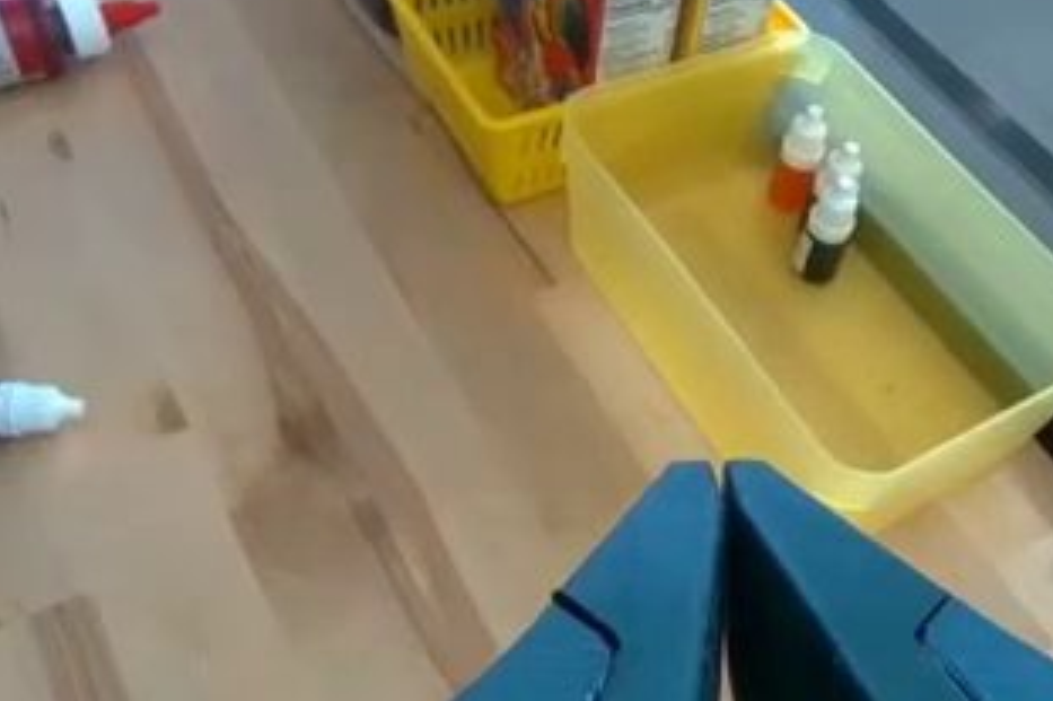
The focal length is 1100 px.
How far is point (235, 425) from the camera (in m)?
0.374
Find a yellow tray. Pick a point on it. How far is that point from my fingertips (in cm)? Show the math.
Where the fingertips would meet: pixel (742, 518), depth ~ 10.9 cm
Yellow tray: pixel (865, 309), depth ~ 44.0 cm
Forward = object depth - fingertip depth = 44.0 - 10.9 = 33.1 cm
Right of the fingertips ~ 8.1 cm
Down from the fingertips ~ -2.7 cm
Total distance = sqrt(forward**2 + right**2 + down**2) = sqrt(33.1**2 + 8.1**2 + (-2.7)**2) = 34.2 cm
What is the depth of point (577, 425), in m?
0.392
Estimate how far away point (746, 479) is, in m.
0.099
